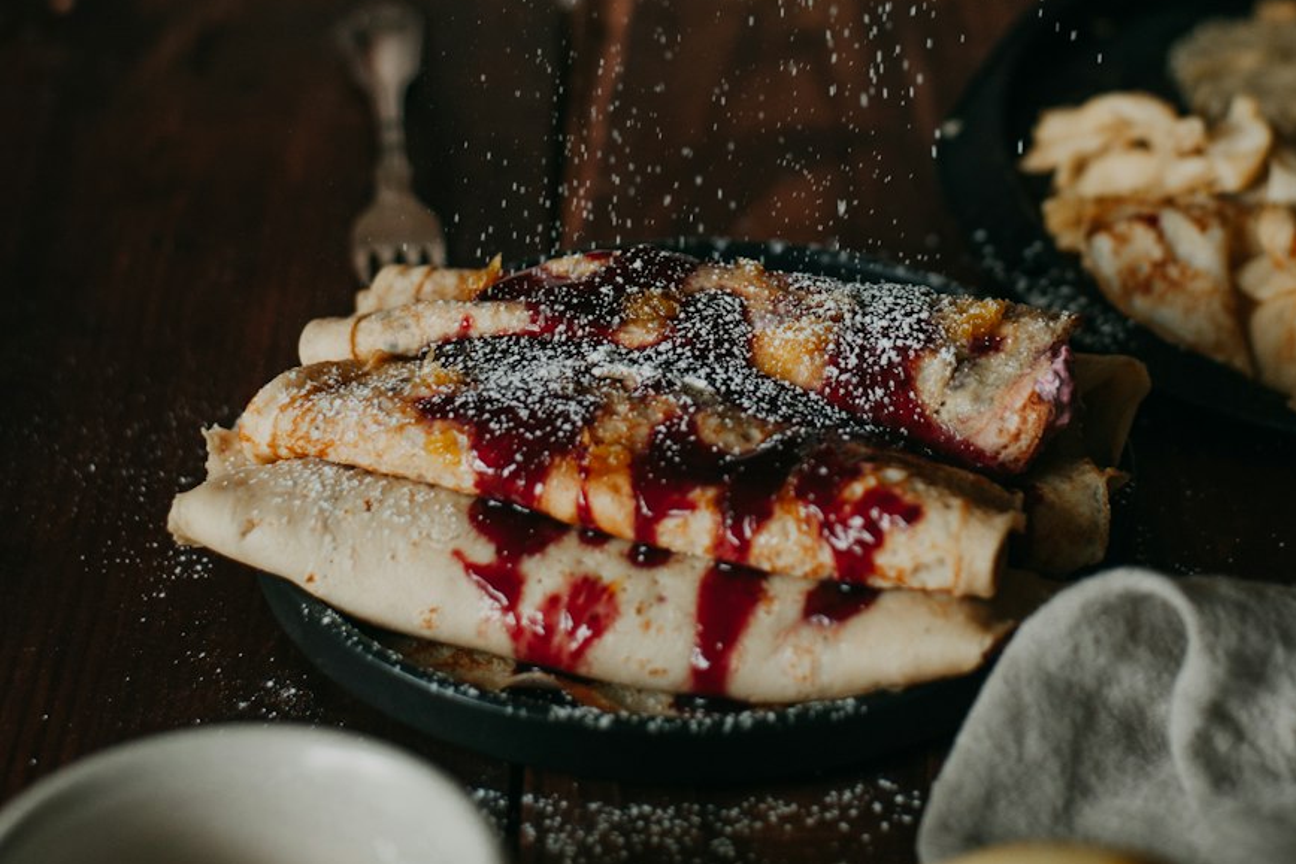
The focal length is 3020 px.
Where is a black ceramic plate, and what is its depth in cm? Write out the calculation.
Pixel: (638, 737)
Edges: (356, 697), (981, 670)
Size in pixels = √((981 − 356)² + (697 − 670)²) = 626 px
Physical size ≈ 14.1 cm
Distance from the camera = focal length × physical size ÷ size in pixels = 3020 × 14.1 ÷ 626 = 68.0 cm
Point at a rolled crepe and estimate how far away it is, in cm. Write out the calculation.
Pixel: (569, 588)
Edges: (172, 508), (966, 670)
Size in pixels = √((966 − 172)² + (670 − 508)²) = 810 px
Physical size ≈ 18.5 cm
Distance from the camera = focal length × physical size ÷ size in pixels = 3020 × 18.5 ÷ 810 = 69.0 cm
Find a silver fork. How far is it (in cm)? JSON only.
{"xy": [384, 87], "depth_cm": 99.9}
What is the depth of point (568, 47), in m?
1.041
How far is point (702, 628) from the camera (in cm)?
68.2
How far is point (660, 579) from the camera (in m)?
0.688
